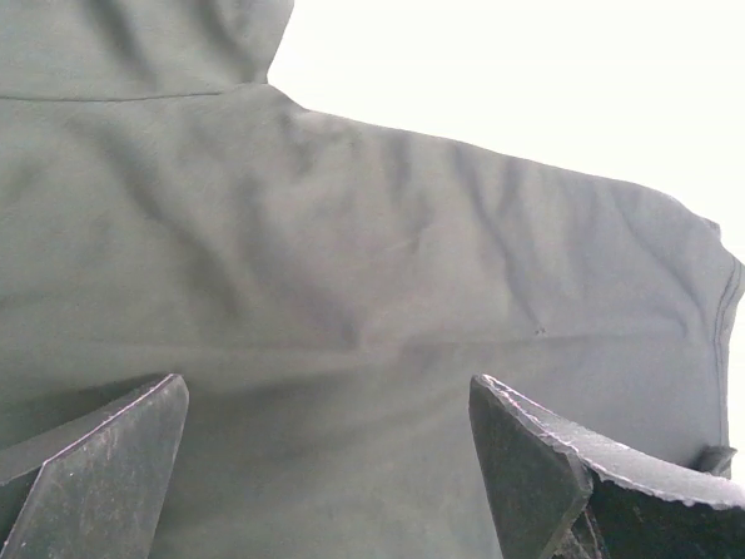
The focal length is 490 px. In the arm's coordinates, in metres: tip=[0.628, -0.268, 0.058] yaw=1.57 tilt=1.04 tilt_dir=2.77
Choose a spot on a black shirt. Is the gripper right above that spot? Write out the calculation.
Black shirt: at (357, 277)
Where the gripper would land: (277, 379)
Offset right in the image ≈ 0.034 m
Offset up in the image ≈ 0.040 m
Image right, in the arm's axes = (cos(yaw), sin(yaw)) = (cos(1.57), sin(1.57)) = (0.001, 1.000)
Image up, in the arm's axes = (-sin(yaw), cos(yaw)) = (-1.000, 0.001)
Move = offset right × image right + offset up × image up = 0.034 × (0.001, 1.000) + 0.040 × (-1.000, 0.001) = (-0.040, 0.034) m
Target = tip + move = (0.628, -0.268) + (-0.040, 0.034) = (0.588, -0.234) m
Distance to move = √((-0.040)² + 0.034²) = 0.052 m
Lined up (within 0.02 m)? 0.052 ≥ 0.02, so no
